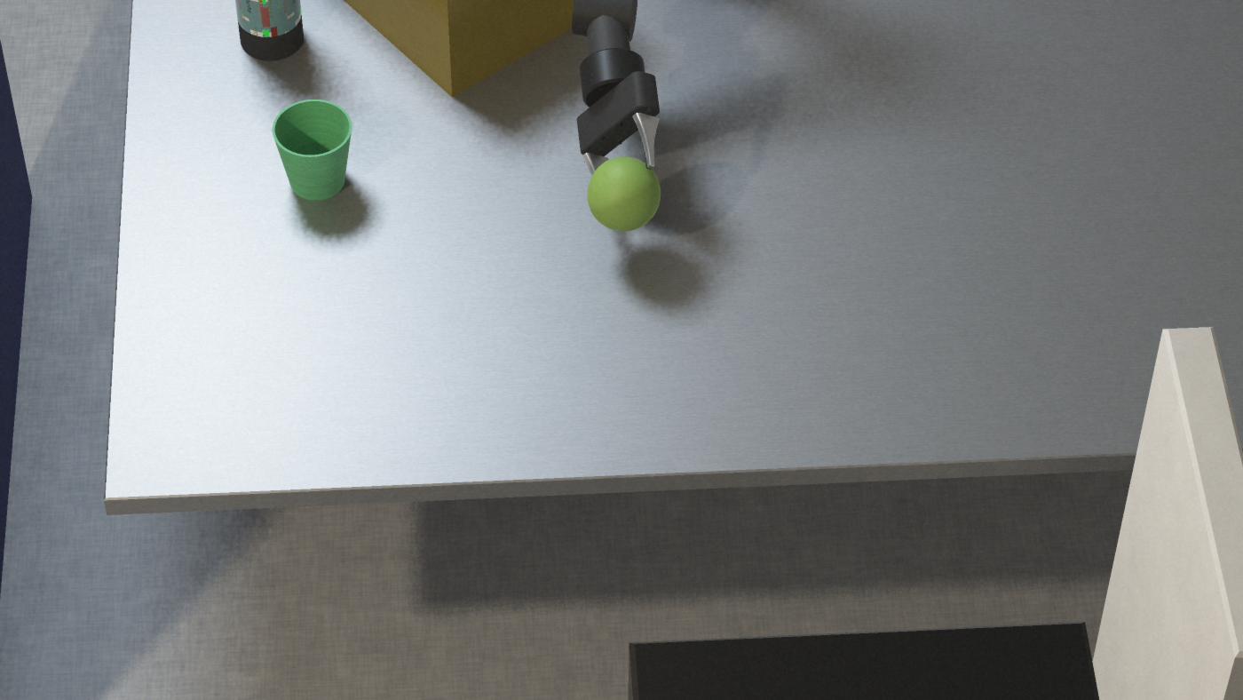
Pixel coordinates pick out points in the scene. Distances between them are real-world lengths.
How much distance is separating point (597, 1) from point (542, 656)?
867 mm

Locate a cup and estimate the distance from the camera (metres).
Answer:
(313, 147), 3.672 metres

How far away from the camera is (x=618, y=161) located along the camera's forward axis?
3.53 m

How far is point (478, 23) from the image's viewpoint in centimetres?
370.0

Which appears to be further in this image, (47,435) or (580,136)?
(47,435)

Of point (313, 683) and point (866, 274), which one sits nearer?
point (866, 274)

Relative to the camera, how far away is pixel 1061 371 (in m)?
3.49

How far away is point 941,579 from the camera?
4075mm

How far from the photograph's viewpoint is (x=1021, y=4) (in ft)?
12.66

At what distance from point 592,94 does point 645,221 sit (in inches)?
6.60

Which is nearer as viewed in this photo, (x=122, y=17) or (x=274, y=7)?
(x=274, y=7)

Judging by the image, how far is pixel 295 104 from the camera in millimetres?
3626

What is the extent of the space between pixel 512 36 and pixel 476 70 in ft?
0.19

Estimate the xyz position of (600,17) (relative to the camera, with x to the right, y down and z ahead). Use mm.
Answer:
(-24, -378, 3626)

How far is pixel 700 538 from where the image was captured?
13.500 ft

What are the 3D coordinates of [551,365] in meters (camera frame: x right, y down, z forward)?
(-0.076, 0.017, 3.495)

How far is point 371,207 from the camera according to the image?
364.3cm

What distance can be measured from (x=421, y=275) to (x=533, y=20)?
0.38 meters
